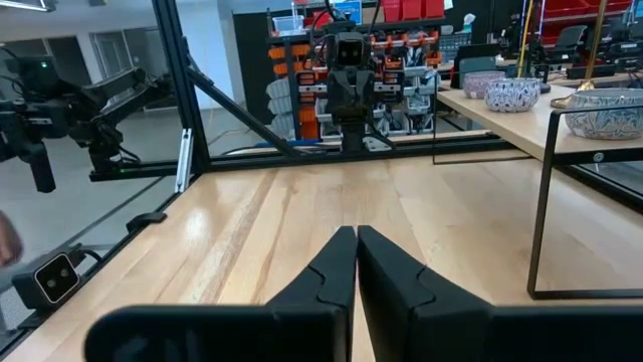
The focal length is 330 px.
Tell me the depth offset from the surface at [315, 281] to the surface at [530, 225]. No need to be exact. Around 37cm deeper.
Tell me the depth offset from the surface at [450, 287] to the surface at [297, 163]. No need to be exact. Around 69cm deeper.
Tell me the depth offset from the surface at [294, 250] to the surface at [624, 54]. No need to be exact. Around 178cm deeper.
